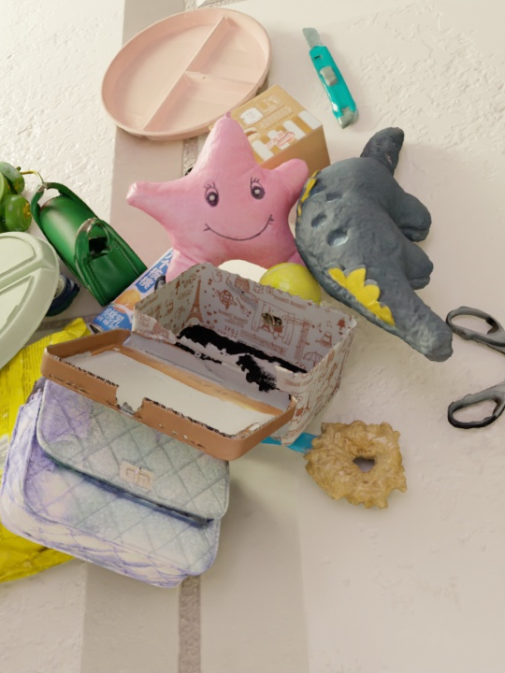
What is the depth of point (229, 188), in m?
0.833
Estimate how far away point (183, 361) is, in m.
0.691
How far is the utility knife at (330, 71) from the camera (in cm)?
103.9
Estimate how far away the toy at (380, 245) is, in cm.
83.3
